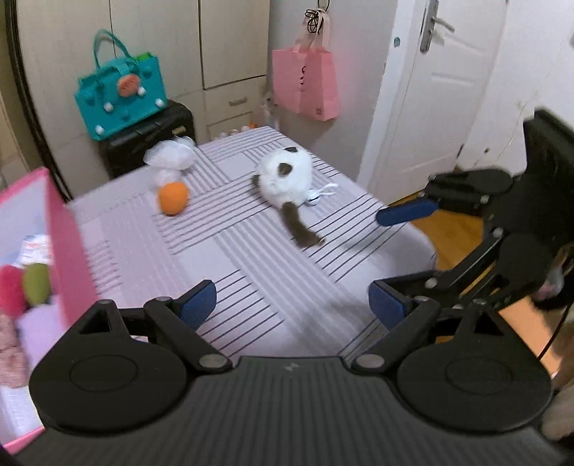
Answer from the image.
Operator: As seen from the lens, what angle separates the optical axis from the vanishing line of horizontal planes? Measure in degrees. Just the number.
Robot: 49
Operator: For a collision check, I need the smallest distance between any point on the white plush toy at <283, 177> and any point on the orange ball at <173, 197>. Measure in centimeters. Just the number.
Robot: 9
